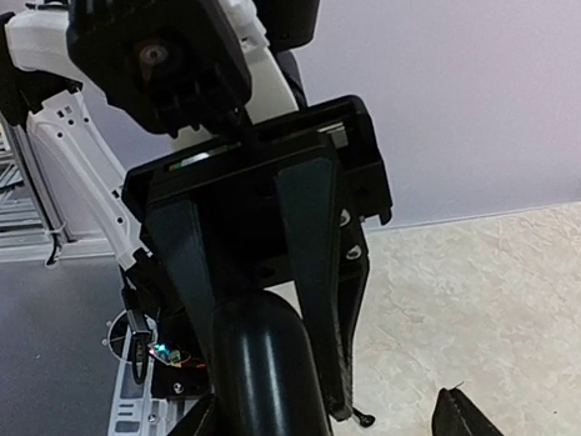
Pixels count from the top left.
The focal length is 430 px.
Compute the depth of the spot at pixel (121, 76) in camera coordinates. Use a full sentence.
The depth of the spot at pixel (121, 76) is 97 mm.

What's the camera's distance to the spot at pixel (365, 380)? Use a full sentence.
From where the picture was taken, the spot at pixel (365, 380) is about 449 mm away.

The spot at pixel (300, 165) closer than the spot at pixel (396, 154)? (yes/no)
yes

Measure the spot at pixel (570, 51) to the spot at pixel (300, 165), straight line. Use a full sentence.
The spot at pixel (300, 165) lies at a distance from the spot at pixel (570, 51) of about 642 mm.

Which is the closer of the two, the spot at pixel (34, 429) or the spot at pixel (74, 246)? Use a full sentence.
Depth-wise, of the spot at pixel (34, 429) and the spot at pixel (74, 246), the nearer is the spot at pixel (34, 429).

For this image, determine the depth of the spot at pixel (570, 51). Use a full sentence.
The distance from the camera to the spot at pixel (570, 51) is 536 mm.

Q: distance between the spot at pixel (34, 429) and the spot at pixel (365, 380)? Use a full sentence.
The distance of the spot at pixel (34, 429) from the spot at pixel (365, 380) is about 395 mm.

